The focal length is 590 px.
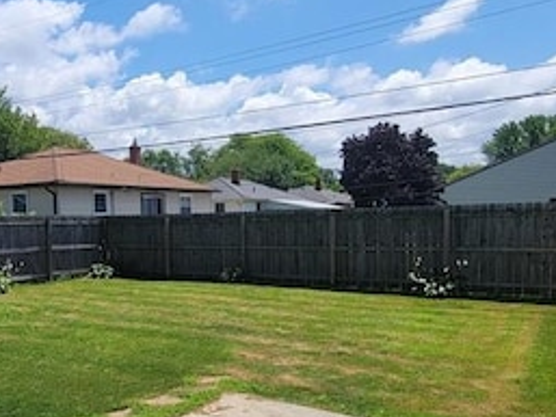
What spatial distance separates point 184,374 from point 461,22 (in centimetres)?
1661

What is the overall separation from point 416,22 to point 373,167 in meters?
20.8

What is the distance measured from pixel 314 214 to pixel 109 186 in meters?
11.1

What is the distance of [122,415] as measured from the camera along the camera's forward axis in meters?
4.47

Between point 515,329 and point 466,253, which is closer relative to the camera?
point 515,329

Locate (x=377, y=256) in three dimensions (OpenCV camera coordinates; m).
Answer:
(1.95, 1.06, 13.12)

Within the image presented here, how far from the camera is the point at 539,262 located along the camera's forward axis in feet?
39.3

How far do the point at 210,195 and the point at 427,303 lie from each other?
19.5 m

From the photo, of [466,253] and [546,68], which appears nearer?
[466,253]

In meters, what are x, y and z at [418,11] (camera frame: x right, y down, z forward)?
(3.94, -5.80, 19.59)

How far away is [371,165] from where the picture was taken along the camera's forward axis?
134ft

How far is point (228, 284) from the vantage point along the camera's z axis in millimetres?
14006

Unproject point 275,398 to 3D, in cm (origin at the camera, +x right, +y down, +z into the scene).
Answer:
(-5, 167, 516)

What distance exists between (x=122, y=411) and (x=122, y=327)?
12.4 ft

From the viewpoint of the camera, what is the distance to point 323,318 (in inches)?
370

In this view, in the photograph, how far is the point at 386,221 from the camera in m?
13.1

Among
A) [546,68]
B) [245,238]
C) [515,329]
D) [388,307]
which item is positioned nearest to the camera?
[515,329]

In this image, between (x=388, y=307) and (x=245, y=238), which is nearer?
(x=388, y=307)

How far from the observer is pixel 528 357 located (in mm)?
7194

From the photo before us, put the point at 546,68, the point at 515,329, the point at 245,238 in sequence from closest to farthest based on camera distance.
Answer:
the point at 515,329
the point at 245,238
the point at 546,68

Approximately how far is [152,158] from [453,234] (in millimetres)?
64146

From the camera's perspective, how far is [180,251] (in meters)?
15.1

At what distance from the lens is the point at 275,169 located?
75750mm
